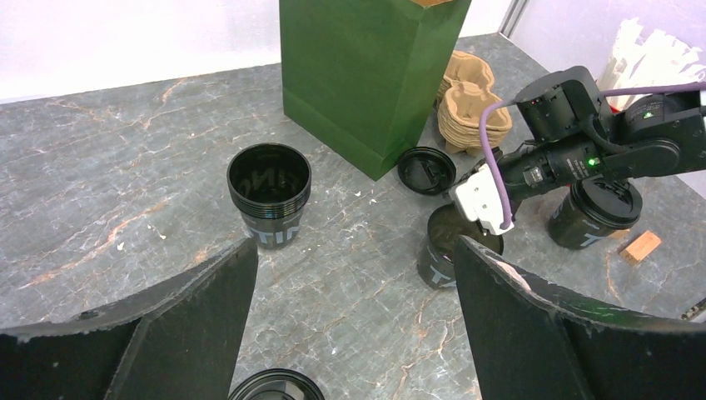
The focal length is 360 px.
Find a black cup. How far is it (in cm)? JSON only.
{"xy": [268, 168], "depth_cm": 43.2}
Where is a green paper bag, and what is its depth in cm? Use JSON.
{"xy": [369, 47], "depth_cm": 41.3}
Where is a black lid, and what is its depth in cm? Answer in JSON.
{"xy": [609, 200], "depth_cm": 45.9}
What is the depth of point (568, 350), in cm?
6.7
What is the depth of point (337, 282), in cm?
44.9
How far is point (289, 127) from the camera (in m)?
0.602
